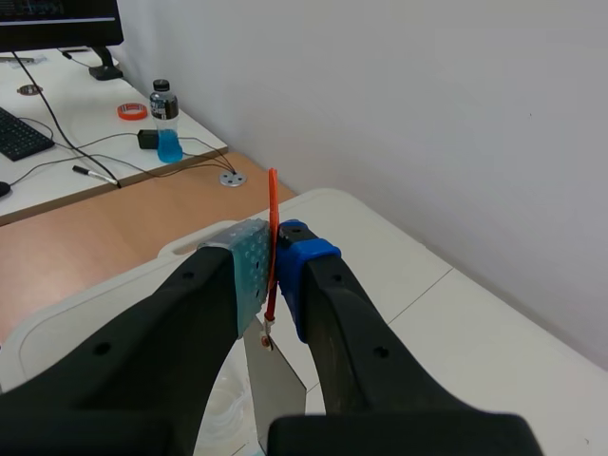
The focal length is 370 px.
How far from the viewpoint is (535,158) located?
55.8 centimetres

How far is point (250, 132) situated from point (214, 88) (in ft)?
0.615

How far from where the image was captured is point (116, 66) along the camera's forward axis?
149.2 cm

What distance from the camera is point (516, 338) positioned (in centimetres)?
49.5

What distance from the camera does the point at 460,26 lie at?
55.7cm

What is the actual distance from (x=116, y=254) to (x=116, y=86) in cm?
86.8

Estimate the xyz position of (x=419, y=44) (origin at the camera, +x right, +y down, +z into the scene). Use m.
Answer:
(0.183, -0.302, 0.613)

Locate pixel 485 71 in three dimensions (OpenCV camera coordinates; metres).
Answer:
(0.268, -0.234, 0.558)

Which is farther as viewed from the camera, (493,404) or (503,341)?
(503,341)

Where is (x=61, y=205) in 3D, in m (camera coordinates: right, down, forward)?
(-0.601, -0.049, 0.890)

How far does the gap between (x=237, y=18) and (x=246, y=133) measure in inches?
11.79

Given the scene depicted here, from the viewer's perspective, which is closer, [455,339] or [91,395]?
[91,395]

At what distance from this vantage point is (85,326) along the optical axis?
42.6cm

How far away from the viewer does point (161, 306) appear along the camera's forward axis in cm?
7.5

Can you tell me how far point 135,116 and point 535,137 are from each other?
113.8 centimetres

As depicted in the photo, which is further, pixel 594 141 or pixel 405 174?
pixel 405 174

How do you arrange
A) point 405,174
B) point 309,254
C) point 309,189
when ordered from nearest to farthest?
1. point 309,254
2. point 405,174
3. point 309,189

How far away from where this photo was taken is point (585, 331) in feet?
1.996

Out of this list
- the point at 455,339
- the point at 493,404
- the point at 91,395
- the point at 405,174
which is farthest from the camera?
the point at 405,174

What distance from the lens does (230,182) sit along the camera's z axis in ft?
3.387

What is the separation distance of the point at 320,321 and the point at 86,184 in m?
1.025

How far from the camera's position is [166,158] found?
105.1cm

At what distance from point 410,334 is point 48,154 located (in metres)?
1.049
